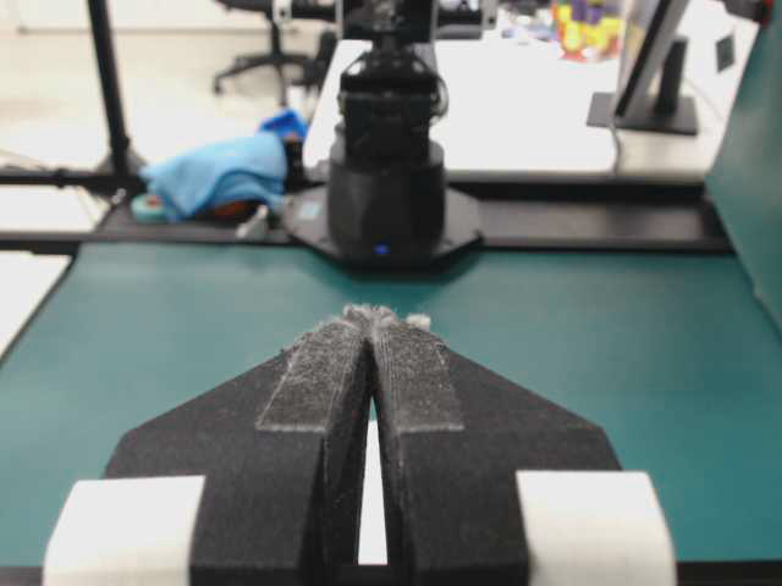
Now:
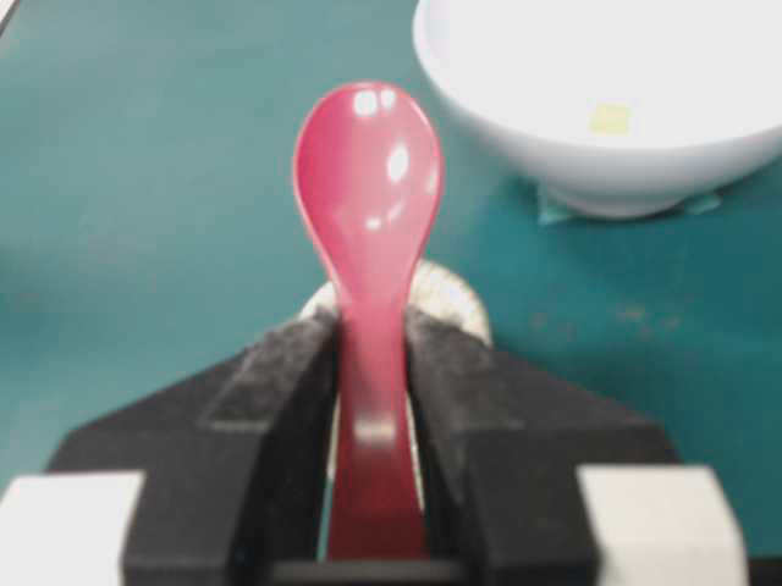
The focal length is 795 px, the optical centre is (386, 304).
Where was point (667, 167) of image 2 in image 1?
out of view
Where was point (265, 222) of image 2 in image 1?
out of view
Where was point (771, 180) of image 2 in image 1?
out of view
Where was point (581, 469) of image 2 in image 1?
on the gripper
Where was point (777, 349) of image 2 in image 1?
out of view
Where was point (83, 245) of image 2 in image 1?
out of view
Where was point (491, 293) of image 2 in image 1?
out of view
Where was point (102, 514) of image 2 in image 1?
on the gripper
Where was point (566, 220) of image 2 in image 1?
out of view
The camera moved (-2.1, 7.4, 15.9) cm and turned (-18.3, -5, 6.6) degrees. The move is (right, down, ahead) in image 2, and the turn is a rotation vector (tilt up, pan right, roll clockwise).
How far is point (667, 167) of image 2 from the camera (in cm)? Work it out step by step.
Match in image 1: out of view, so can't triangulate
Depth: about 23.5 cm
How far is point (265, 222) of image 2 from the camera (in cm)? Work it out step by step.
Match in image 1: out of view, so can't triangulate
Depth: about 32.2 cm
